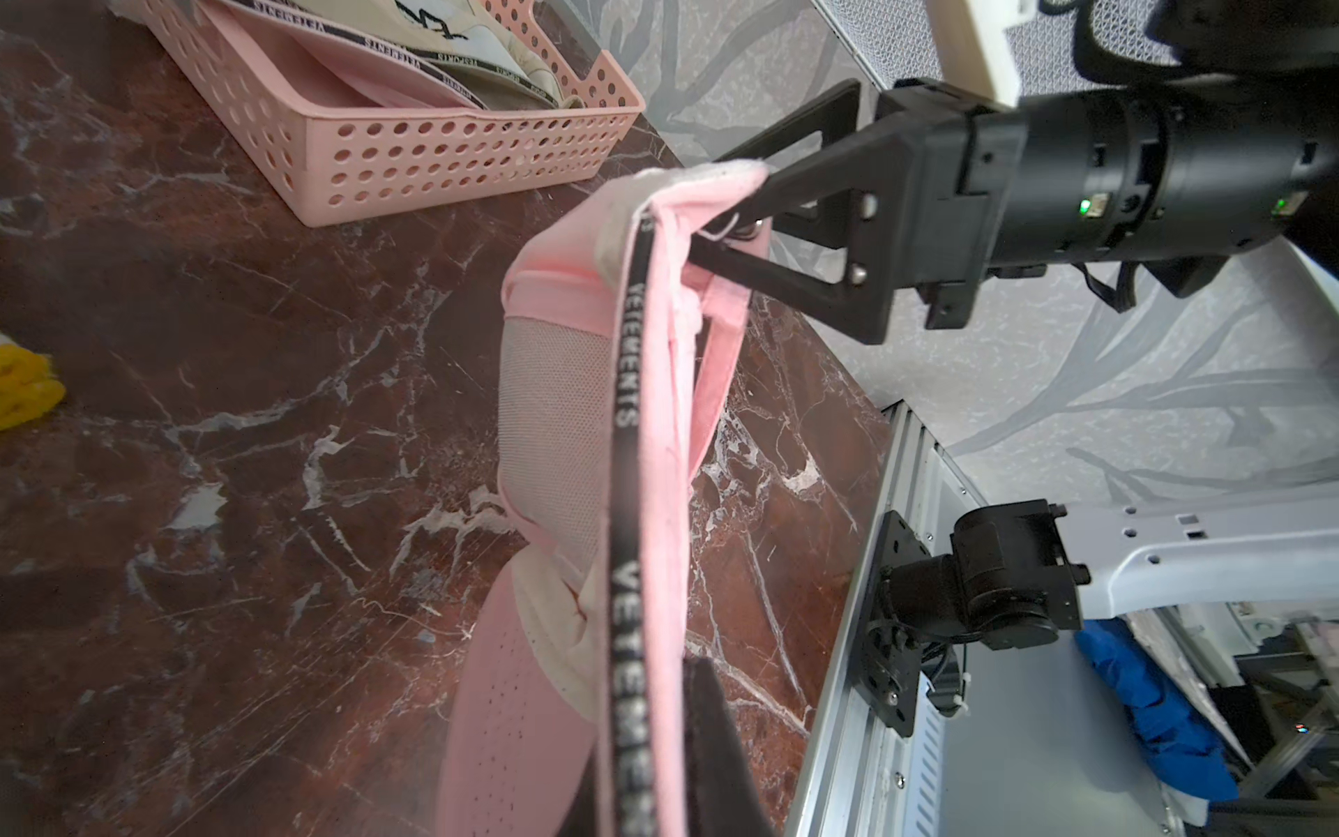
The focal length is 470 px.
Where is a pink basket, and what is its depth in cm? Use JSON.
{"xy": [351, 164], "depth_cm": 25.8}
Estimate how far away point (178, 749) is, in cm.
16.9
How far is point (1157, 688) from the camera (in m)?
0.578
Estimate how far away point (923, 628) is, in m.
0.402
